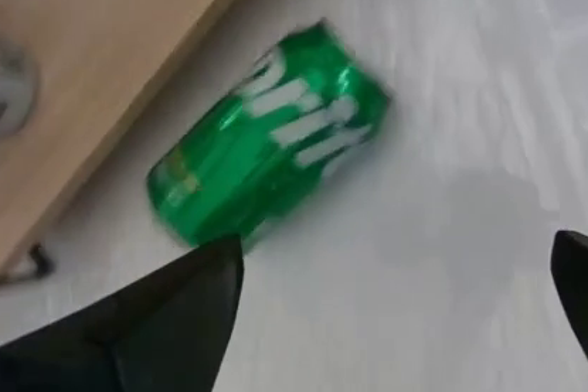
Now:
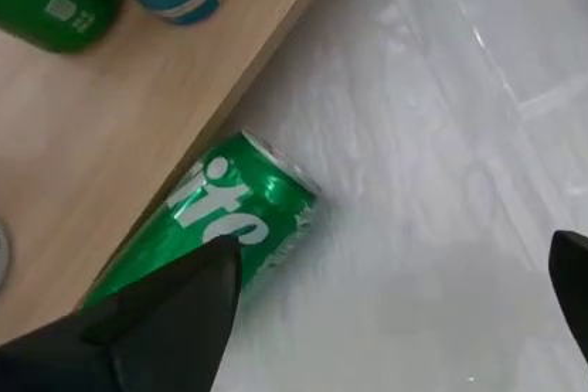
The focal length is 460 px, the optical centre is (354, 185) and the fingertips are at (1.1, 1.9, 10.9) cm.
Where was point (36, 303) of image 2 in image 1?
[58, 141]
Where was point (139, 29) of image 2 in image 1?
out of view
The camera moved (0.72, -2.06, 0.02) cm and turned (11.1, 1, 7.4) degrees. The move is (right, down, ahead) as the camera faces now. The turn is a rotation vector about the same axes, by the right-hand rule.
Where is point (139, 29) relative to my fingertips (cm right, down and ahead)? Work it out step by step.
Same point in image 1: out of view, so can't triangulate
Depth ≈ 26.1 cm
Right of the camera ≈ -12.3 cm
Down from the camera ≈ -9.0 cm
Offset = (right, down, depth) − fingertips = (-12.3, -9.0, 26.1) − (1.1, 1.9, 10.9) = (-13.4, -10.9, 15.2) cm
Between the fingers? no
